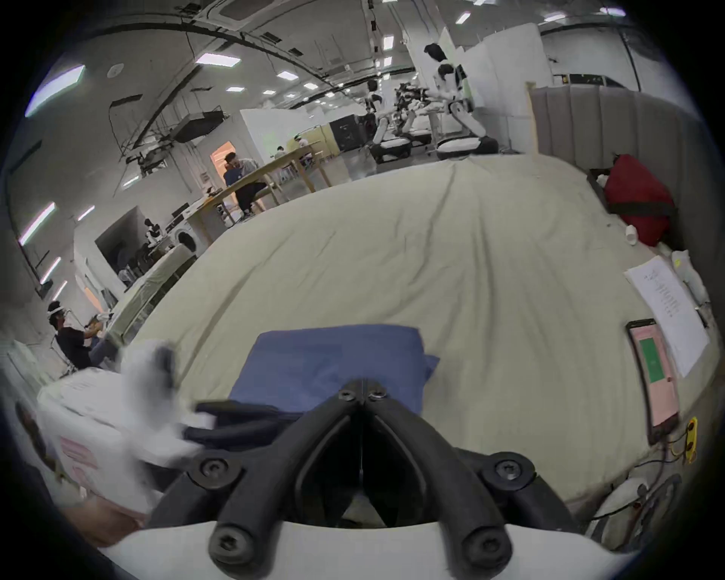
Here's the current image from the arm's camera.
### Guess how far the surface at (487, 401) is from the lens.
I'd estimate 17.2 cm.

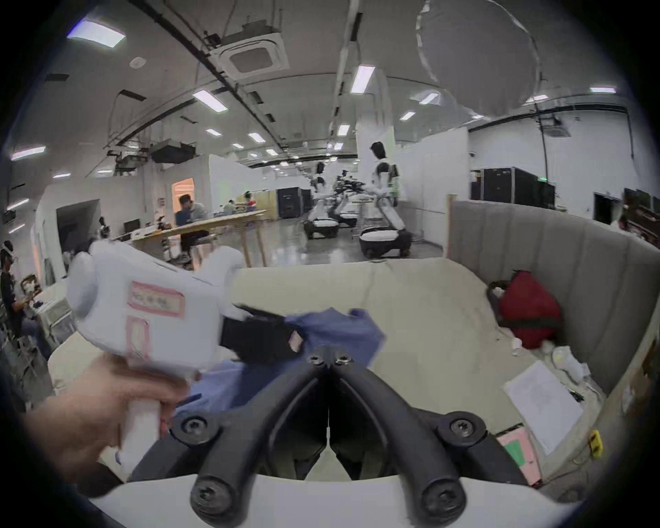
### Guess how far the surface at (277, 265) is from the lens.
I'd estimate 263.0 cm.

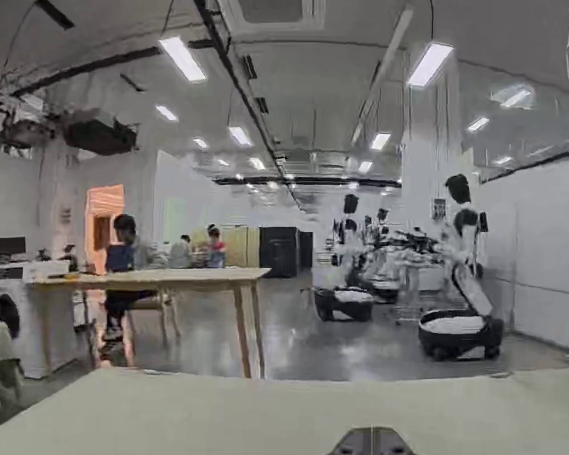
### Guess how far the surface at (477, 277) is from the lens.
I'd estimate 234.8 cm.

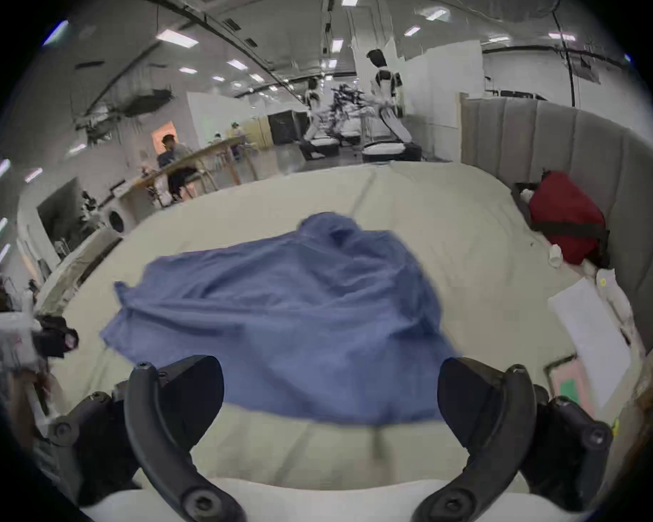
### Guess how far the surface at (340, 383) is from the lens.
I'd estimate 17.9 cm.

